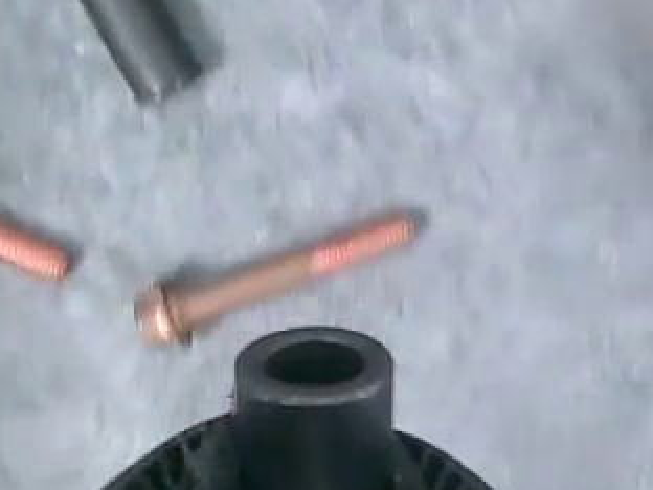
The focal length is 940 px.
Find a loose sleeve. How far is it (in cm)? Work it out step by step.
Location: (139, 28)
Edges: (107, 45), (168, 9)
Size in pixels = √((168 − 107)² + (45 − 9)²) = 71 px
True size ≈ 1.7 cm
Depth = focal length × true size ÷ size in pixels = 940 × 1.7 ÷ 71 = 22.5 cm
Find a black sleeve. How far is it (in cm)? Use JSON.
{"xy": [314, 392], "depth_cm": 11.5}
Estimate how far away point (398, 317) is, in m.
0.253
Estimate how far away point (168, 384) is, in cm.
25.8
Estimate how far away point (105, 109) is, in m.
0.243
